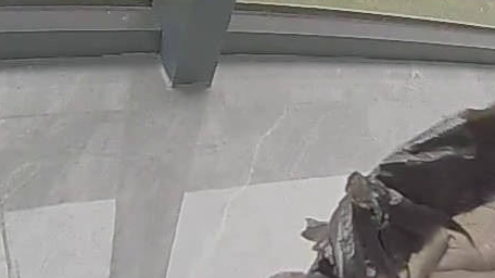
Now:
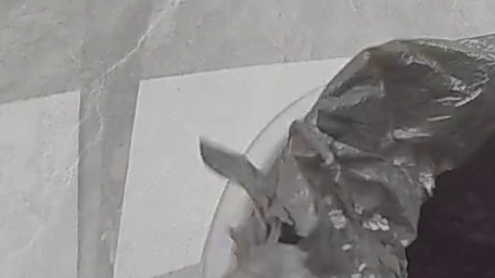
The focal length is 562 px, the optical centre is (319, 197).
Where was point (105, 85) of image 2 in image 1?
out of view
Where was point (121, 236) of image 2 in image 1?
out of view
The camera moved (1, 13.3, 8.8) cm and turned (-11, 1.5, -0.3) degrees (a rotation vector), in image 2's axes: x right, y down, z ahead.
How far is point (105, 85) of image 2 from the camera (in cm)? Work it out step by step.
In image 1: out of view, so can't triangulate
Depth by eye ≈ 47.6 cm
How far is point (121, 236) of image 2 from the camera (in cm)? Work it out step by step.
In image 1: out of view, so can't triangulate
Depth by eye ≈ 40.8 cm
